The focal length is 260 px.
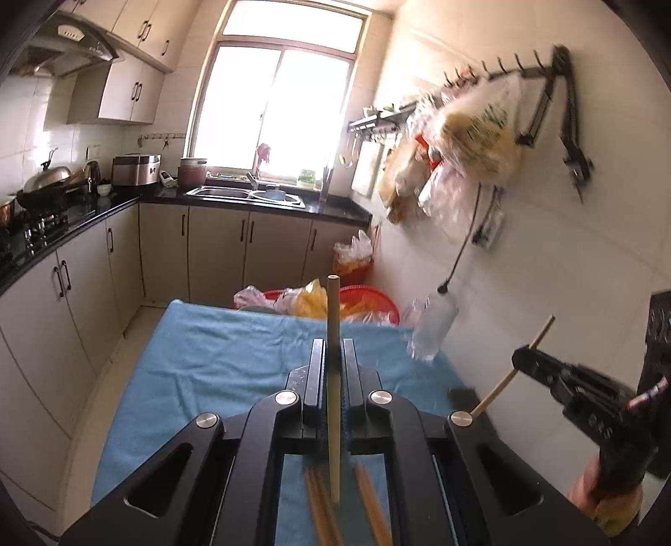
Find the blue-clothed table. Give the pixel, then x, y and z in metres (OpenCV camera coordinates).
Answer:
(218, 361), at (-0.219, 0.156, 0.440)

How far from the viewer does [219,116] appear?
5.136 ft

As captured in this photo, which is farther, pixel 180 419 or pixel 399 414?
pixel 180 419

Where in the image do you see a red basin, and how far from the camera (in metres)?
[369,294], 1.083 metres

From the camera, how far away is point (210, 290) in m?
1.536

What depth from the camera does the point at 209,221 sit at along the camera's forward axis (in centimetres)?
133.1

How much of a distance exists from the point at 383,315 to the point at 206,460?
3.247 feet

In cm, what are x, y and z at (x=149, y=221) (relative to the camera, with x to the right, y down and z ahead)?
(-110.4, -35.2, 123.0)

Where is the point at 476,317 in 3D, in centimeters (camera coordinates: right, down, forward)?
(41.8, 10.9, 66.9)

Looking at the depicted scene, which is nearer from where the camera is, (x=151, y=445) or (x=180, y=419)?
(x=151, y=445)

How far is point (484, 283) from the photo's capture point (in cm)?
65.4

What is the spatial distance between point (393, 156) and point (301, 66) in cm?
122.7

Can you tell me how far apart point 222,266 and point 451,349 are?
132.1 centimetres

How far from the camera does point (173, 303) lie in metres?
0.545

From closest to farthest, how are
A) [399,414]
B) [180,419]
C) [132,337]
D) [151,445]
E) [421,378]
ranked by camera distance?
[399,414]
[151,445]
[180,419]
[421,378]
[132,337]

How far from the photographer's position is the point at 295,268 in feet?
5.170

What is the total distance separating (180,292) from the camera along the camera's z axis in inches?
58.95

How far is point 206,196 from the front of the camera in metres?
1.345

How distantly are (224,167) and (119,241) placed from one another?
105.1cm

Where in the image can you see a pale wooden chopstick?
[334, 319]
